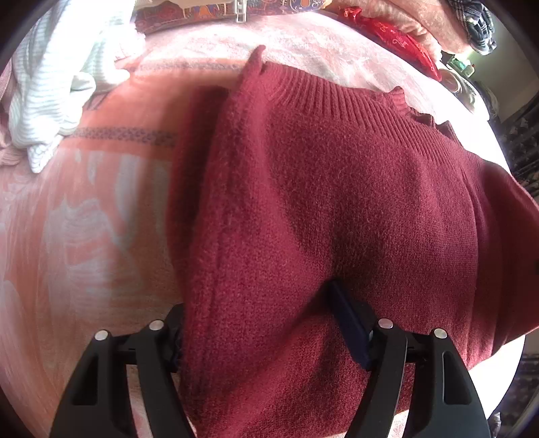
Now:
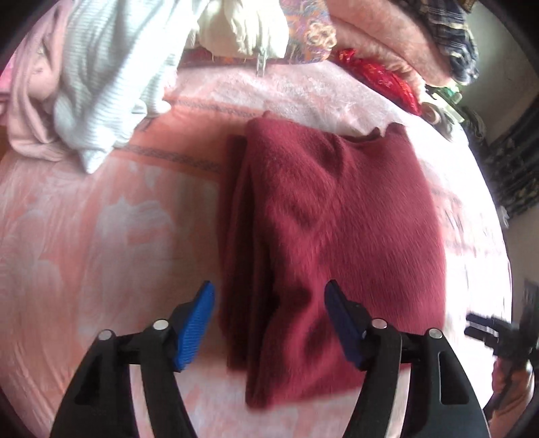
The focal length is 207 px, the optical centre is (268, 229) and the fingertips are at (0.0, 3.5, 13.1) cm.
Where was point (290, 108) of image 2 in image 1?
[285, 58]
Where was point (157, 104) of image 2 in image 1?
[106, 73]
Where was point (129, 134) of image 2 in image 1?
[76, 116]
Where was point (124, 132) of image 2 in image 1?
[68, 115]
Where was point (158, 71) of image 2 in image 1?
[103, 35]
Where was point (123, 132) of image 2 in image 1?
[67, 115]
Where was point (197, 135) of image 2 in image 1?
[154, 101]
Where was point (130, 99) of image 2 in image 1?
[65, 74]
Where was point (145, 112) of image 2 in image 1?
[93, 85]
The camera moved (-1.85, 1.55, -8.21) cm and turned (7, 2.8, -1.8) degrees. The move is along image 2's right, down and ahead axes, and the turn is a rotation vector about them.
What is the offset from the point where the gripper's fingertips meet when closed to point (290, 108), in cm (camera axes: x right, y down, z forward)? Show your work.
In image 1: (285, 58)
Lens distortion: too large to triangulate
Estimated depth: about 28.1 cm
Right of the camera: about 3.4 cm
Down from the camera: about -18.6 cm
Offset = (right, down, depth) - fingertips = (3.4, -18.6, 28.1) - (0.0, 3.5, 13.1) = (3.4, -22.1, 15.0) cm
Between the fingers? no
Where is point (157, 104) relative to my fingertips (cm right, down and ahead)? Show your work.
In image 1: (106, 73)
Lens distortion: too large to triangulate
Estimated depth: about 21.0 cm
Right of the camera: about -14.8 cm
Down from the camera: about -16.6 cm
Offset = (right, down, depth) - fingertips = (-14.8, -16.6, 21.0) - (0.0, 3.5, 13.1) = (-14.8, -20.1, 7.9) cm
Between the fingers? no
